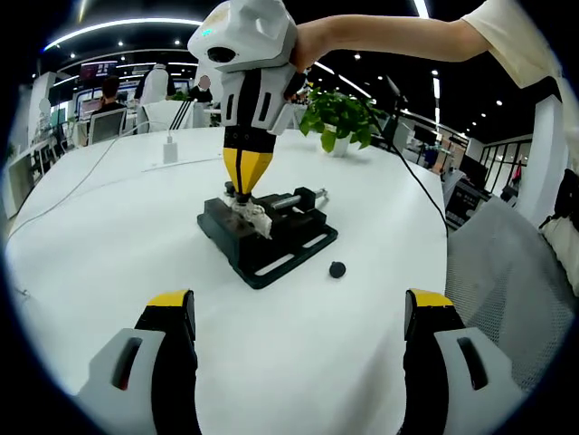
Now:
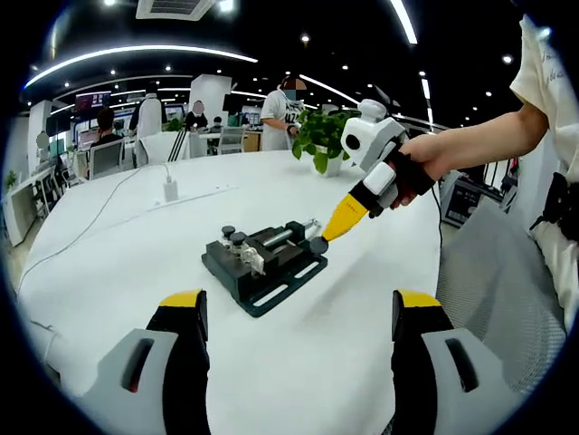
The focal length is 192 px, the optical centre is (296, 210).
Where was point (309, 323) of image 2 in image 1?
[318, 299]
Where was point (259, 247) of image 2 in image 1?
[266, 207]
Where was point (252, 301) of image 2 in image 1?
[254, 269]
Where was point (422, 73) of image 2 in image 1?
[434, 72]
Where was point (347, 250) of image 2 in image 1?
[356, 228]
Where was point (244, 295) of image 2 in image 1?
[245, 263]
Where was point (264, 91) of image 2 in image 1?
hidden
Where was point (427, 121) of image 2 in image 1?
[433, 121]
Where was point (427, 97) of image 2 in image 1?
[437, 96]
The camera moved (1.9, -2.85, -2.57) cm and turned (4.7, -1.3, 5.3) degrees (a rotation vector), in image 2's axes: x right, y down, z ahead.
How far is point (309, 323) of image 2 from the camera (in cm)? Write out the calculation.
Same point in image 1: (318, 299)
Lens distortion: too large to triangulate
Depth ≈ 18.8 cm
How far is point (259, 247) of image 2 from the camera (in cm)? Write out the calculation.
Same point in image 1: (266, 207)
Lens distortion: small
Corrected for the turn = (266, 207) rotated by (-4.7, 1.3, -5.3) degrees = (271, 225)
Parallax in y = 225 − 247 = -22 px
Pixels from centre = 225 − 210 = 15 px
Depth = (focal length × move down − pixels from centre × move ahead) ÷ parallax = (192 × (-2.85) − 15 × (-2.57)) ÷ (-22) = (-547.2 − (-38.55)) ÷ (-22) = -508.65 ÷ (-22) = 23.1 cm
